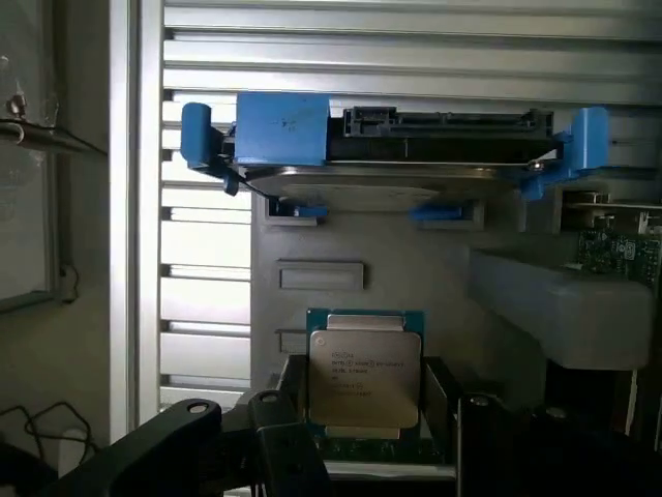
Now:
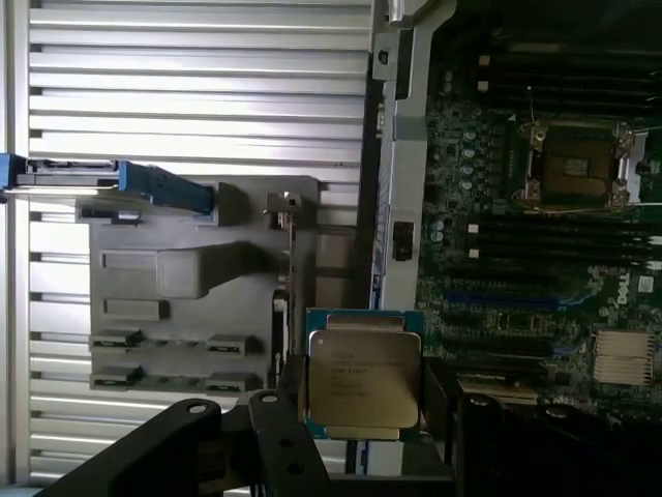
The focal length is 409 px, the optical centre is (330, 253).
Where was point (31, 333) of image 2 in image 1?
[160, 376]
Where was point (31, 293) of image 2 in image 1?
[161, 321]
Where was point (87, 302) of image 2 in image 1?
[243, 334]
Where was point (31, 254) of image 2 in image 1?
[161, 266]
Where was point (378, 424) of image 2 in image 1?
moved
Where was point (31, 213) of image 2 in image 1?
[162, 210]
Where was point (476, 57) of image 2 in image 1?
out of view
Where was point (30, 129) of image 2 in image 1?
[163, 89]
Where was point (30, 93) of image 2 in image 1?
[164, 39]
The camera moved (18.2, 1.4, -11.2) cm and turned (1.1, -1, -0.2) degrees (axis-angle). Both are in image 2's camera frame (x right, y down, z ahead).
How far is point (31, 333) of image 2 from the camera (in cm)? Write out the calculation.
In image 1: (160, 376)
Lens distortion: small
Corrected for the turn = (160, 376) rotated by (-1.1, 1, 0.2) degrees = (167, 383)
Disparity in x = 167 − 31 = 136 px
Pixels from centre = 167 − 330 = -163 px
Depth = (focal length × move right − pixels from centre × move ahead) ÷ disparity = (409 × 18.2 − (-163) × (-11.2)) ÷ 136 = (7443.8 − 1825.6) ÷ 136 = 5618.2 ÷ 136 = 41.3 cm
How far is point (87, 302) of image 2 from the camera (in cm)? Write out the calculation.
In image 1: (243, 334)
Lens distortion: small
Corrected for the turn = (243, 334) rotated by (-1.1, 1, 0.2) degrees = (250, 342)
Disparity in x = 250 − 87 = 163 px
Pixels from centre = 250 − 330 = -80 px
Depth = (focal length × move right − pixels from centre × move ahead) ÷ disparity = (409 × 18.2 − (-80) × (-11.2)) ÷ 163 = (7443.8 − 896) ÷ 163 = 6547.8 ÷ 163 = 40.2 cm
